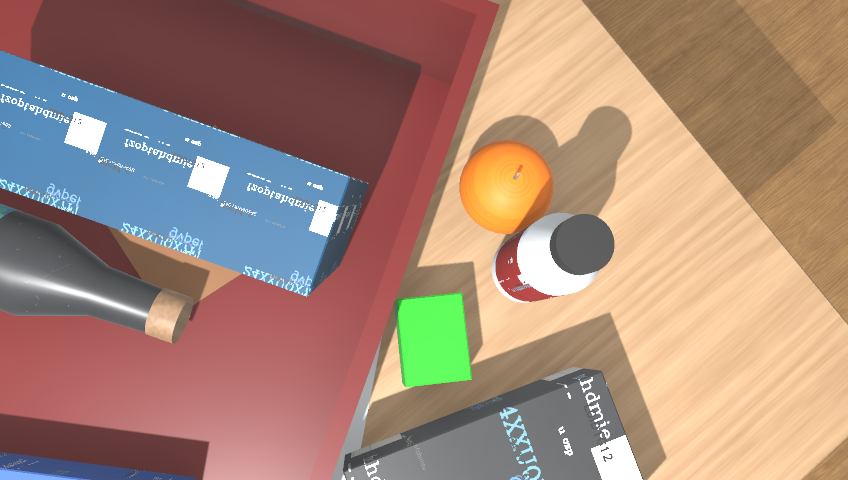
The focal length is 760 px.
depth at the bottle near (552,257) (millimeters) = 393
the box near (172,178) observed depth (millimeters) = 352
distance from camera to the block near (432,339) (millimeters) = 473
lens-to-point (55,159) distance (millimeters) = 351
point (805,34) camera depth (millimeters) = 1578
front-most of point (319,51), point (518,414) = point (518,414)
